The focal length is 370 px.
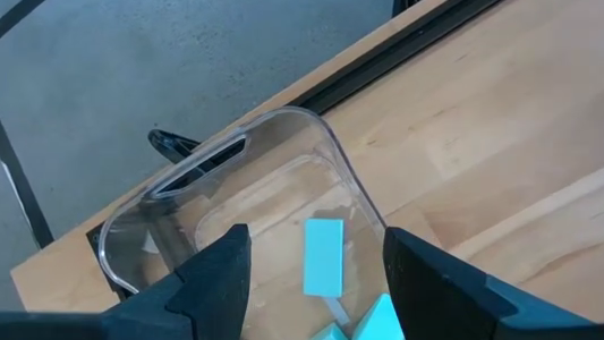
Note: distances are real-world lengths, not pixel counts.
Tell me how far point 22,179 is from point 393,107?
4.978 feet

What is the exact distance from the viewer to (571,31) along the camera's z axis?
0.955 feet

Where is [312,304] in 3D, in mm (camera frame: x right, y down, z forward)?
(8, 113, 305)

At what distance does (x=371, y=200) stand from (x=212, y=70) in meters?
1.01

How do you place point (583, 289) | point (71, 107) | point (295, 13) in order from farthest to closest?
1. point (71, 107)
2. point (295, 13)
3. point (583, 289)

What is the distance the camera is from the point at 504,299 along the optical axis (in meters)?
0.07

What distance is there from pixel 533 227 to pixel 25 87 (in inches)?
65.75

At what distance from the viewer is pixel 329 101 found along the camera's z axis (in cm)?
31.0

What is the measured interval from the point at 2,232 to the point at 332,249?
1557 mm

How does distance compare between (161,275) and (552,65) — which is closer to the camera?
(552,65)

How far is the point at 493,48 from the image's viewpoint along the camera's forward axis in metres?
0.30

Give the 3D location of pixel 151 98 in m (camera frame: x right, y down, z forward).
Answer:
(-0.513, -0.244, 1.227)

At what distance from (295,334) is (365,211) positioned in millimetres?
120

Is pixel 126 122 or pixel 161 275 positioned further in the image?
pixel 126 122

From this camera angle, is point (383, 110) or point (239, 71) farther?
point (239, 71)

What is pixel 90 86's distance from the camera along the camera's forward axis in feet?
4.21

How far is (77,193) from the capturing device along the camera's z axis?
4.139 ft

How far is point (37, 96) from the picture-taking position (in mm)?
1332

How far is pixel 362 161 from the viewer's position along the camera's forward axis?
1.016ft

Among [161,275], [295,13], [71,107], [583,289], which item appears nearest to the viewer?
[583,289]

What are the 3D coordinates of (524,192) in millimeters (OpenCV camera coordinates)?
(169, 17, 286)

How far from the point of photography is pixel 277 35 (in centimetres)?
115.8

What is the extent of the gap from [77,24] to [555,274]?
1.58m
